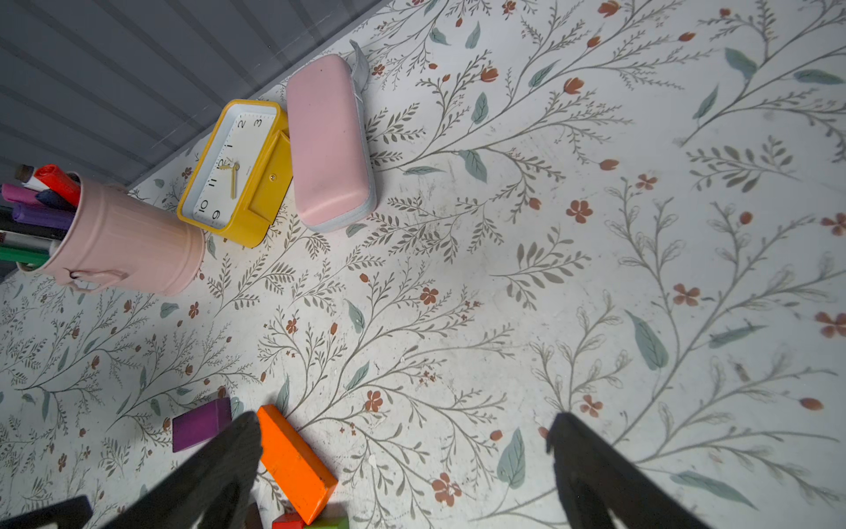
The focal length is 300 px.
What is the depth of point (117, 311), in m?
0.390
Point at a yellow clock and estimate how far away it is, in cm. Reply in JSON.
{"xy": [238, 170], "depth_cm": 32.8}
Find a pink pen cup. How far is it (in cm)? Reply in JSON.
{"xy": [123, 238], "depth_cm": 28.4}
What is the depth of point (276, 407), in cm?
26.9
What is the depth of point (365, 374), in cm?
24.8
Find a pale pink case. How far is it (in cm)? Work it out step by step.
Pixel: (327, 142)
Opposite edges: (325, 56), (337, 229)
Apparent size = √((337 - 325)² + (229 - 56)²) = 173 px
True size ≈ 17.0 cm
Depth = focal length × true size / apparent size = 300 × 17.0 / 173 = 29.5 cm
